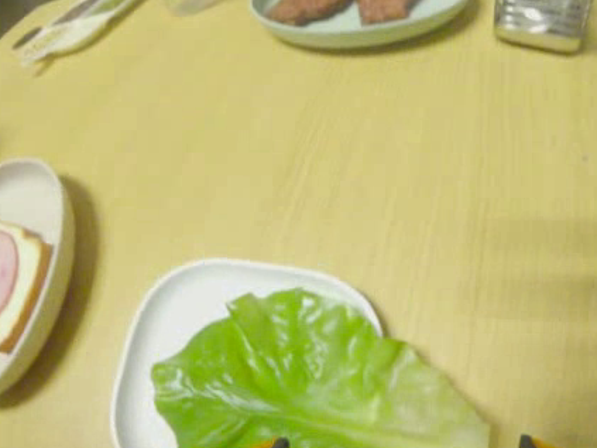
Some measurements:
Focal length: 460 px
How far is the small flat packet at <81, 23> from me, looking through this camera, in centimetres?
51.9 cm.
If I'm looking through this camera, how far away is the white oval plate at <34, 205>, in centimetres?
33.6 cm.
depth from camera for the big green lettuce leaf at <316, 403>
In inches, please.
7.9 in.
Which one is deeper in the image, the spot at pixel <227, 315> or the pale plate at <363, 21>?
The pale plate at <363, 21>.
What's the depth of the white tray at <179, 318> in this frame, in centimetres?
25.1 cm.
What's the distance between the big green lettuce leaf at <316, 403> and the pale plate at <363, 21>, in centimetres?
33.2 cm.
